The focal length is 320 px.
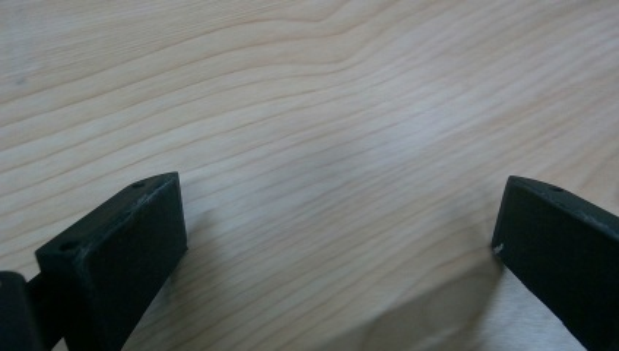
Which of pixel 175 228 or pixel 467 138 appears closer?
pixel 175 228

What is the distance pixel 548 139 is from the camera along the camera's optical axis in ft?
0.370

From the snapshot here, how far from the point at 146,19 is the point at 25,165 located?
0.076 metres

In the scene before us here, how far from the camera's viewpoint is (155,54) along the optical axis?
129 millimetres

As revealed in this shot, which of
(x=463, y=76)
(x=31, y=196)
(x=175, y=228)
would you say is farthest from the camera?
(x=463, y=76)

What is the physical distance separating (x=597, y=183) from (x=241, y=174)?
0.394 ft

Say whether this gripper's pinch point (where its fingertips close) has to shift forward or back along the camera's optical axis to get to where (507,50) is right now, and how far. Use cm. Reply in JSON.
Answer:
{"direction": "forward", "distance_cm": 1.9}

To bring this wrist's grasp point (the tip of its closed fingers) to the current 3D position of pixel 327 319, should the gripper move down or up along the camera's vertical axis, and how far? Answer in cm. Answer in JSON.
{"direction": "down", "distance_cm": 3.4}

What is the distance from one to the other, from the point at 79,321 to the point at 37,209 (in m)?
0.065

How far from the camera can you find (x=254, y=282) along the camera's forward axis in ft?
0.301

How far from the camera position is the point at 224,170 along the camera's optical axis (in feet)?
0.351

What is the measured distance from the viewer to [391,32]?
135 millimetres

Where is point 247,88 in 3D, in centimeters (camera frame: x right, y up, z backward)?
(-2.3, 3.3, -12.2)

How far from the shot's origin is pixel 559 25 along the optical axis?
0.137m

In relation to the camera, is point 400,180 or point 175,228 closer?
point 175,228

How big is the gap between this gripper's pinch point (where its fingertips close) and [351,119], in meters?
0.028

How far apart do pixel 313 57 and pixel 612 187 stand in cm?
11.5

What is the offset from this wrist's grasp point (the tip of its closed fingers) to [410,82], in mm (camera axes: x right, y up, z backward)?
(30, 43, -11)

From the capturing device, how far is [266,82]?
12.3 centimetres

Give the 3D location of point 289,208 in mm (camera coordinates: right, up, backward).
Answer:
(-6, -11, -101)

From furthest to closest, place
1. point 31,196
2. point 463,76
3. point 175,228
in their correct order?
1. point 463,76
2. point 31,196
3. point 175,228

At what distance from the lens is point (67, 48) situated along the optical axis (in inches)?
5.11

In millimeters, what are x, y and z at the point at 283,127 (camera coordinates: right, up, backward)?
(-9, 17, -114)

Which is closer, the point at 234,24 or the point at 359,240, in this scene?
the point at 359,240

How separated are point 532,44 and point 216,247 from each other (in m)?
0.149

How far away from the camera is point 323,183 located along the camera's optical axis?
105 mm

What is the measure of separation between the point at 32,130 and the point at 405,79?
0.139 m
